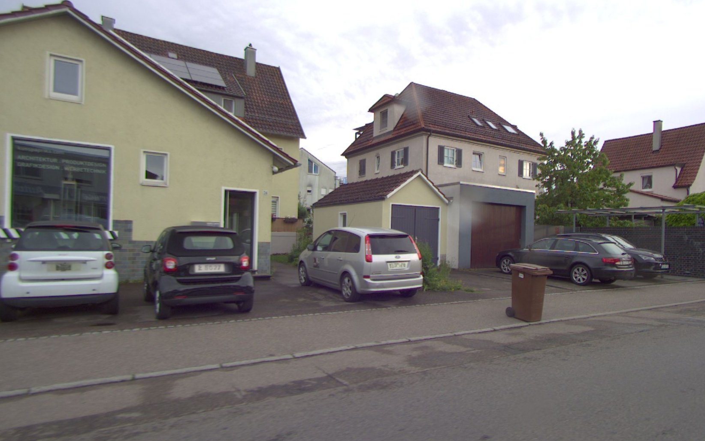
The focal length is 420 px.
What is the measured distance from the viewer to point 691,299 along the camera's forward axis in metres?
11.0

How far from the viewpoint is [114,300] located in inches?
297

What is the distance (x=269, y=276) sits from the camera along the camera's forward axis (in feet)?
41.6

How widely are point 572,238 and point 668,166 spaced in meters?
25.8

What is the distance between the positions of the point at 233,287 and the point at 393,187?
864 cm

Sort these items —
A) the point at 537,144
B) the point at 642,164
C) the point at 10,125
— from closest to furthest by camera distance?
1. the point at 10,125
2. the point at 537,144
3. the point at 642,164

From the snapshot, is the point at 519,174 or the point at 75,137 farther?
the point at 519,174

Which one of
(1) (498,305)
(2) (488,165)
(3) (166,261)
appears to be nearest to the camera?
(3) (166,261)

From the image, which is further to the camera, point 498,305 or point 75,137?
point 75,137

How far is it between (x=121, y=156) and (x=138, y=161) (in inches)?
15.7

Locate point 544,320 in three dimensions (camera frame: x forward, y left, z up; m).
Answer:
(8.12, -3.79, -1.89)

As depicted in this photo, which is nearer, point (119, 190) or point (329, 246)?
point (329, 246)

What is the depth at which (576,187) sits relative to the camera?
2293 cm

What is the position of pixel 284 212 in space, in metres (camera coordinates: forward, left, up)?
(24.86, 3.93, 0.45)

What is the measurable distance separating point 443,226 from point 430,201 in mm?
1156

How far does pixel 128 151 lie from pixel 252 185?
10.8 feet

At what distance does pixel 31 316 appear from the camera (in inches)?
280

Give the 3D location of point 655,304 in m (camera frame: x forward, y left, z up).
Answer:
(9.98, -7.47, -1.99)

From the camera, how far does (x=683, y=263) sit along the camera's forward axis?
53.8ft

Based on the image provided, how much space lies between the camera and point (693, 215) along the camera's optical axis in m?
17.2

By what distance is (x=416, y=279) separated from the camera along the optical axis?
30.0ft

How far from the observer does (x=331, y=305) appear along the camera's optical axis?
28.2ft

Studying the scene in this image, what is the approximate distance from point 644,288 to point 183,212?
1350cm
